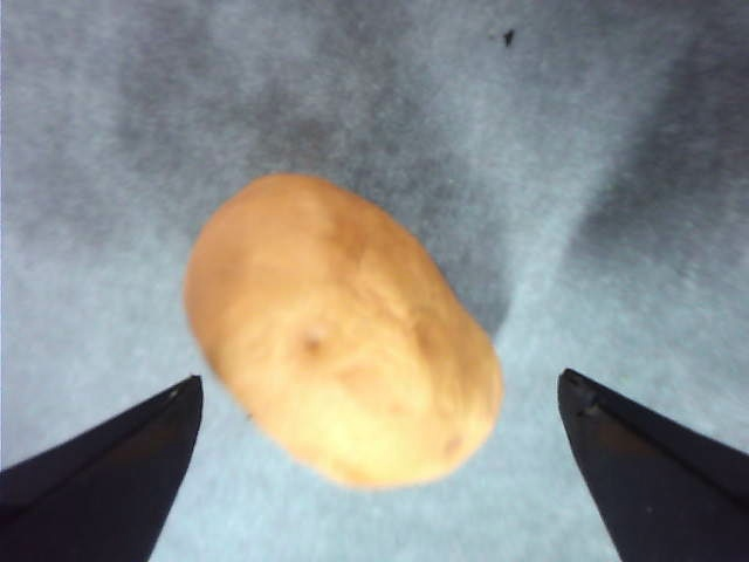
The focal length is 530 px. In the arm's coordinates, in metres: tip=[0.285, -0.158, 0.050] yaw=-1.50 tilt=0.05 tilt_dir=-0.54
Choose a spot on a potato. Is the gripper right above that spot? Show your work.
Potato: at (339, 333)
Spot straight below the gripper: (382, 389)
Offset right in the image ~ -0.008 m
Offset up in the image ~ 0.022 m
Image right, in the arm's axes = (cos(yaw), sin(yaw)) = (cos(-1.50), sin(-1.50)) = (0.071, -0.997)
Image up, in the arm's axes = (-sin(yaw), cos(yaw)) = (0.997, 0.071)
Move = offset right * image right + offset up * image up = -0.008 * (0.071, -0.997) + 0.022 * (0.997, 0.071) = (0.021, 0.010) m
Goal = tip + move = (0.285, -0.158) + (0.021, 0.010) = (0.306, -0.148) m
Length of the move = sqrt(0.021**2 + 0.010**2) = 0.023 m
Lined up (within 0.02 m)? 0.023 >= 0.02, so no
